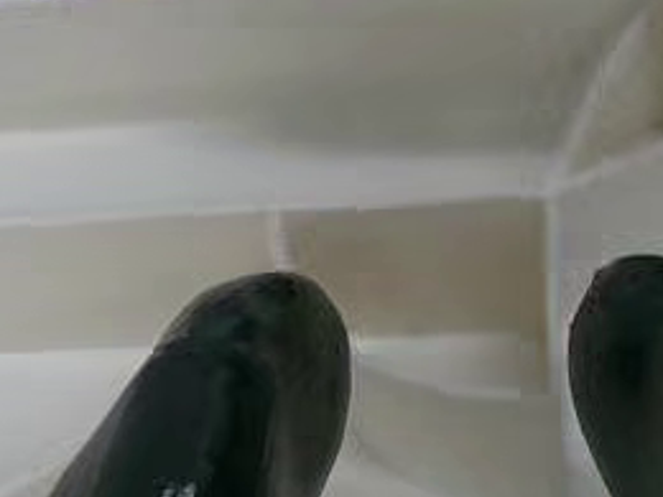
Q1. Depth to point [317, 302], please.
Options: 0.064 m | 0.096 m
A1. 0.096 m

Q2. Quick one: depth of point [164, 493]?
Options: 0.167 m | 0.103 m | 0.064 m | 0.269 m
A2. 0.064 m

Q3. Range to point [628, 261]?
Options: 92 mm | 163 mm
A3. 92 mm

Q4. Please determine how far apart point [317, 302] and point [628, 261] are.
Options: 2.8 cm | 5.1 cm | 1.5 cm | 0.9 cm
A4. 2.8 cm

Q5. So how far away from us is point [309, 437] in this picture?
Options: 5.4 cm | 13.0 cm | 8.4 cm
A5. 8.4 cm

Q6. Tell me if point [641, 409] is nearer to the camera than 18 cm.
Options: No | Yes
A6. Yes

